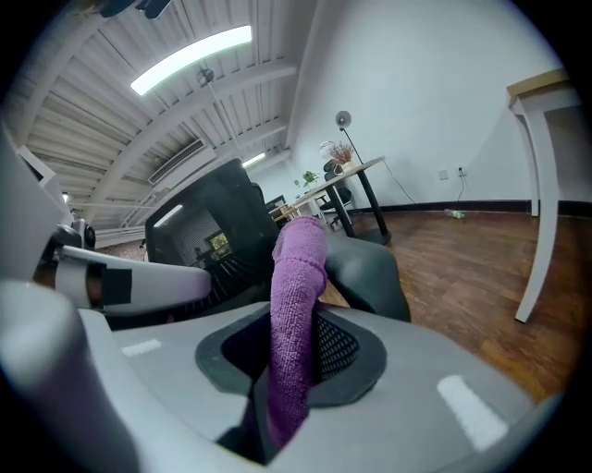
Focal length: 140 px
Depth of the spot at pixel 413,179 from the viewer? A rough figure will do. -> 4 feet
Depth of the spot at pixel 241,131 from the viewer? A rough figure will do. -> 9 feet
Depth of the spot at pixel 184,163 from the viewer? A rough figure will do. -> 7 feet
